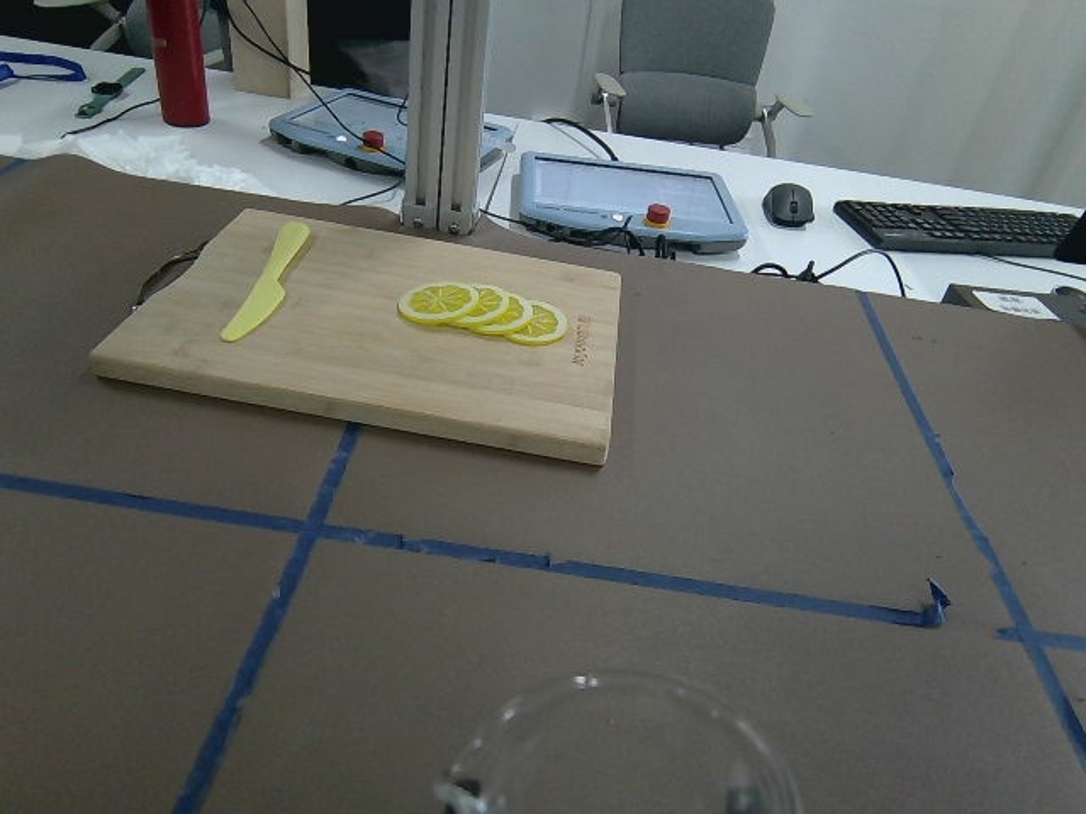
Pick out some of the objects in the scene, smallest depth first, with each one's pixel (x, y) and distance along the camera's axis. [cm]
wooden cutting board: [336, 346], 53.1 cm
yellow plastic knife: [267, 294], 56.4 cm
lemon slice: [435, 304], 57.9 cm
lemon slice: [518, 312], 58.0 cm
lemon slice: [492, 304], 58.2 cm
lemon slice: [547, 323], 58.4 cm
red bottle: [173, 24], 104.7 cm
black computer mouse: [786, 204], 112.9 cm
black keyboard: [942, 229], 114.8 cm
green wristwatch: [102, 92], 118.3 cm
gray office chair: [689, 70], 224.5 cm

